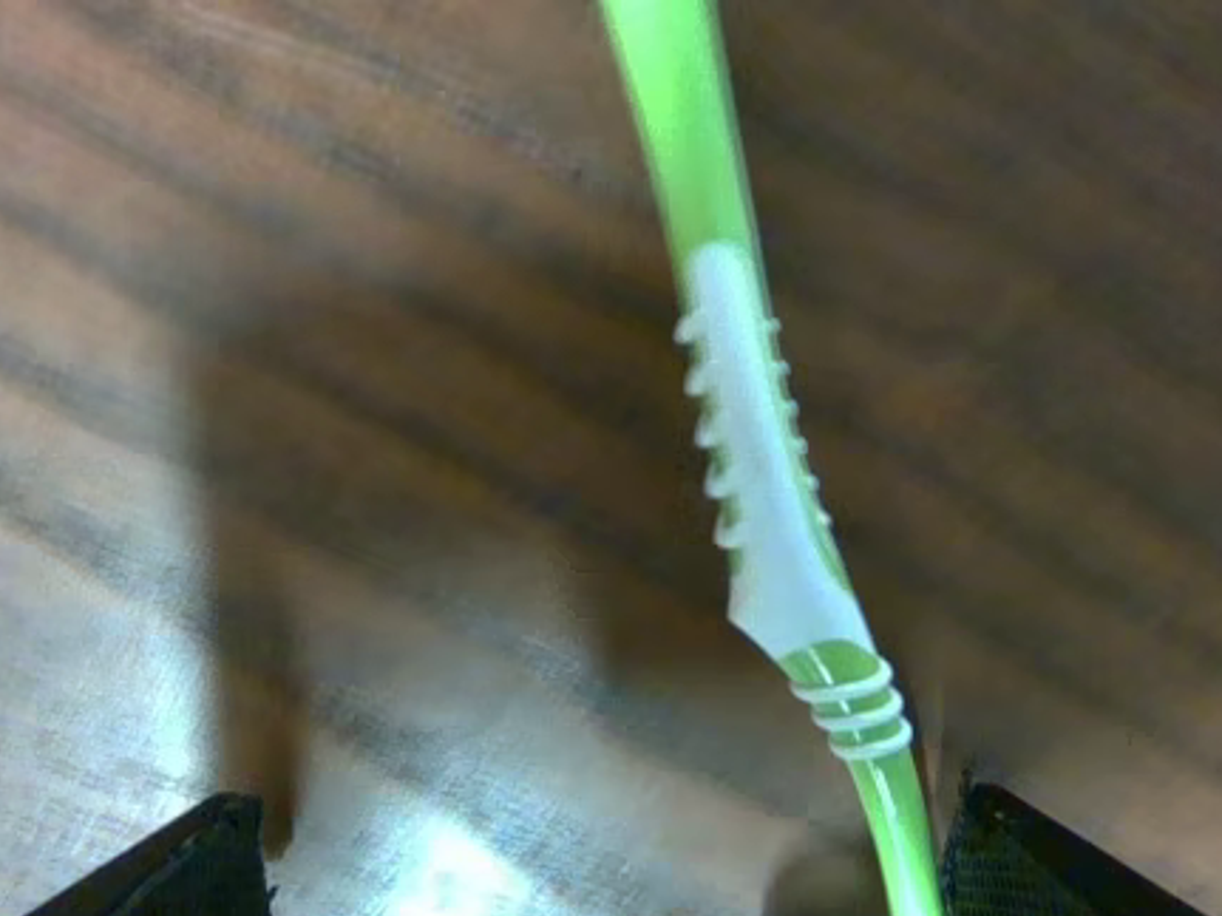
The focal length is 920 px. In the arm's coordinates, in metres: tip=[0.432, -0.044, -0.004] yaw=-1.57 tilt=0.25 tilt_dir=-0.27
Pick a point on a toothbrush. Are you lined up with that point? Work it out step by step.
Toothbrush: at (781, 611)
Spot straight below the gripper: (576, 814)
Offset right in the image: about 0.020 m
Offset up in the image: about 0.024 m
Image right, in the arm's axes = (cos(yaw), sin(yaw)) = (cos(-1.57), sin(-1.57)) = (0.001, -1.000)
Image up, in the arm's axes = (-sin(yaw), cos(yaw)) = (1.000, 0.001)
Move = offset right * image right + offset up * image up = 0.020 * (0.001, -1.000) + 0.024 * (1.000, 0.001) = (0.024, -0.020) m
Target = tip + move = (0.432, -0.044) + (0.024, -0.020) = (0.456, -0.064) m
Distance to move = sqrt(0.024^2 + (-0.020)^2) = 0.031 m
Lined up (within 0.02 m)? 0.031 >= 0.02, so no
